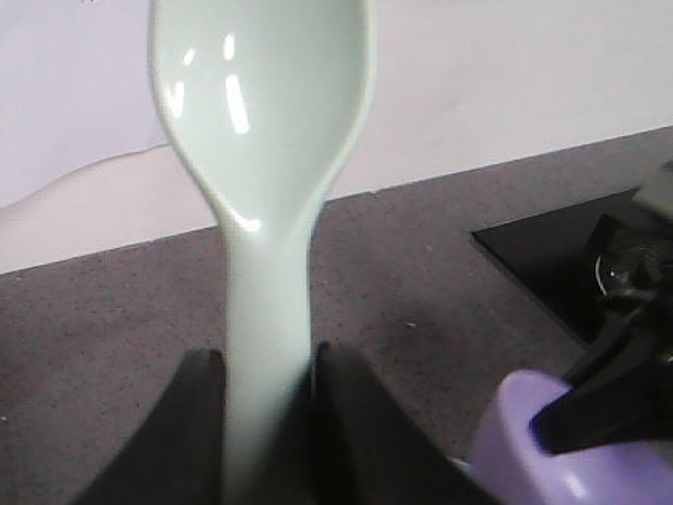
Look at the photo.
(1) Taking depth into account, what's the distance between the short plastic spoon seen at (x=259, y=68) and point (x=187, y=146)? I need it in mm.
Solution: 19 mm.
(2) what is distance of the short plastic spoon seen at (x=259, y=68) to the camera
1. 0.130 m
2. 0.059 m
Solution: 1
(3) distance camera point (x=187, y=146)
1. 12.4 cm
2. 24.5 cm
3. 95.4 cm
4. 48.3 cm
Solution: 1
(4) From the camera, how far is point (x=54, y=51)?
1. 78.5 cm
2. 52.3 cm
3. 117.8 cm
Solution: 2
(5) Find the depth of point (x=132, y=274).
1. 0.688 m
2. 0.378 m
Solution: 1
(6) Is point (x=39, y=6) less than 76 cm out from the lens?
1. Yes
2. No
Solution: 1
